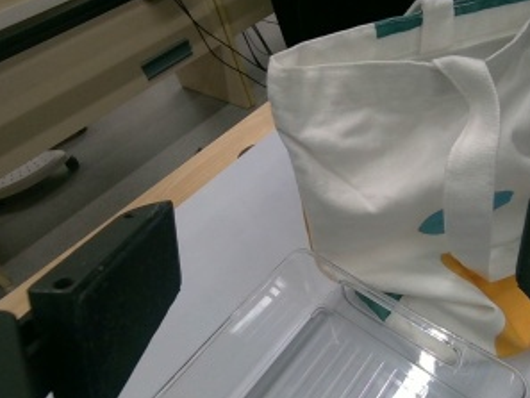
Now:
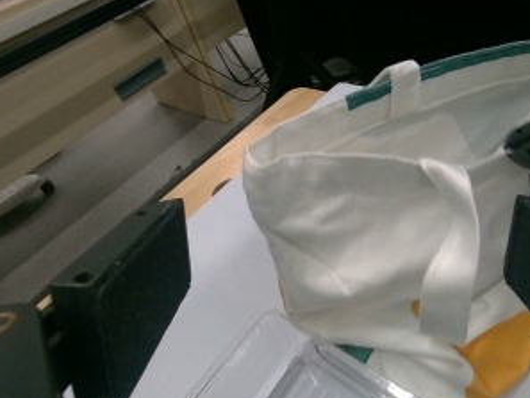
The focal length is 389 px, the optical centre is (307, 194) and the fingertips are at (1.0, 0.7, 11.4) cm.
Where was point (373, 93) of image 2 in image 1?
[403, 23]
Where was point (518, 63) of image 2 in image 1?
out of view
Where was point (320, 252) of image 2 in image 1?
[342, 170]
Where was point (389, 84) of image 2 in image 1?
[421, 15]
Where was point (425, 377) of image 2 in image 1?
[454, 324]
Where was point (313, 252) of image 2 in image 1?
[335, 170]
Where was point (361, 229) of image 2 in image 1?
[382, 150]
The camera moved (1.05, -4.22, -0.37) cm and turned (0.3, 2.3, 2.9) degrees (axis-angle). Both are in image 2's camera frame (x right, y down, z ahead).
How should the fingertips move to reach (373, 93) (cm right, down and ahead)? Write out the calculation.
Same point in image 1: (403, 23)
Lens distortion: small
Corrected for the turn = (403, 23) rotated by (-0.3, -2.3, -2.9) degrees = (378, 23)
Disparity in y = 23 - 93 = -70 px
Pixels from centre = 23 - 194 = -171 px
Depth = (focal length * move down - pixels from centre * move ahead) / disparity = (389 * (-4.22) - (-171) * (-0.37)) / (-70) = (-1641.58 - 63.27) / (-70) = -1704.85 / (-70) = 24.4 cm
Right of the camera = (x - centre x) * depth / focal length = (373 - 307) * 24.4 / 389 = 4.1 cm
Down from the camera = (y - centre y) * depth / focal length = (93 - 194) * 24.4 / 389 = -6.3 cm
Offset = (right, down, depth) - fingertips = (4.1, -6.3, 24.4) - (1.0, 0.7, 11.4) = (3.1, -7.0, 13.0) cm
Between the fingers? no
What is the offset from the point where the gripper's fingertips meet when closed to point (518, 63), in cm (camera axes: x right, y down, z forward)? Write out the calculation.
Same point in image 1: out of view, so can't triangulate
Estimated depth: about 26.6 cm
Right of the camera: about 14.6 cm
Down from the camera: about -9.1 cm
Offset = (right, down, depth) - fingertips = (14.6, -9.1, 26.6) - (1.0, 0.7, 11.4) = (13.6, -9.8, 15.2) cm
Between the fingers? no
